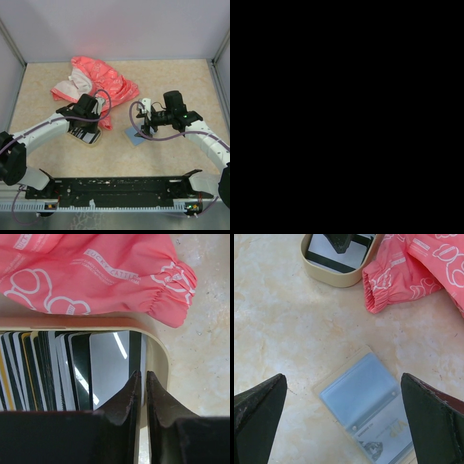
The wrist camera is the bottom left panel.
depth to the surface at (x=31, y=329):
7 inches
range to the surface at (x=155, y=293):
5 inches
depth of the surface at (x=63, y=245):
6 inches
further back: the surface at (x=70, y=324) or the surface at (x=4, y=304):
the surface at (x=4, y=304)
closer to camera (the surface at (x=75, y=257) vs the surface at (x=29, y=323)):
the surface at (x=75, y=257)
